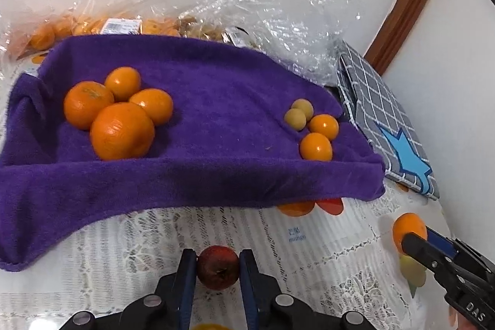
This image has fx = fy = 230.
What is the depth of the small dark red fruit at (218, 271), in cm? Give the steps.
True size ~ 2.3 cm
Edge pixels: (218, 245), (218, 290)
Size in pixels = 290 - 245 = 45 px
Distance from the camera = focal length * true size / size in pixels = 230 * 2.3 / 45 = 11.8 cm
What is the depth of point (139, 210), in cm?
14.4
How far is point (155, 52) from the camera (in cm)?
23.4
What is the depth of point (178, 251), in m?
0.138
